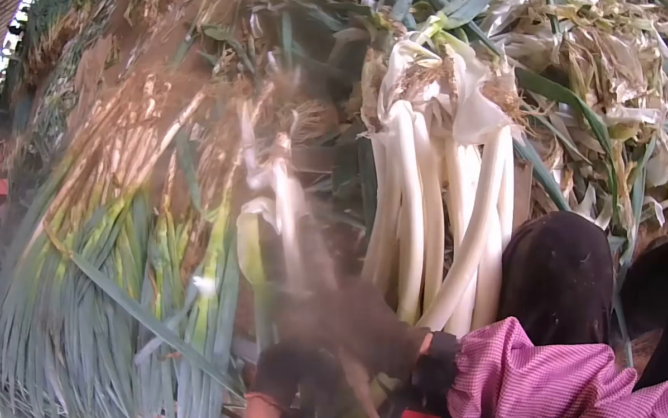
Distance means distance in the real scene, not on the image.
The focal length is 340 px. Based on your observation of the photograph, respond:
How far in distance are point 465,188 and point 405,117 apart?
106mm

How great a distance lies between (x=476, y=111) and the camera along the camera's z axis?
0.994 feet

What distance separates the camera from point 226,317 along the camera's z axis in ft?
1.77

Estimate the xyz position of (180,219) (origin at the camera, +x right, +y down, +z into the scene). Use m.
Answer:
(-0.299, 0.016, 0.621)

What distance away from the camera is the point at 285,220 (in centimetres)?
48.8

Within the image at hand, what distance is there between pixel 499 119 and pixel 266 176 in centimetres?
35.2

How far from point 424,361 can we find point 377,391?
0.248ft

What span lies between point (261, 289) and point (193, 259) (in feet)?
0.58

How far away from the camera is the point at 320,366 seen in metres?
0.42

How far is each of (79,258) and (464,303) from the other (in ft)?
2.34

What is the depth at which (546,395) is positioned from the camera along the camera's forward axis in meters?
0.21

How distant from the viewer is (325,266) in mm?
369

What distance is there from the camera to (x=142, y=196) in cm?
67.7

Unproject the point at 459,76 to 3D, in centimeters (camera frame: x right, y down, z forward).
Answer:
(15.1, -16.1, 37.2)

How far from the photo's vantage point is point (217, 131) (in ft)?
2.00

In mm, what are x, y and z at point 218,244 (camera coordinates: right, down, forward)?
(-197, 58, 558)

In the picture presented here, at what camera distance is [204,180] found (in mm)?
603
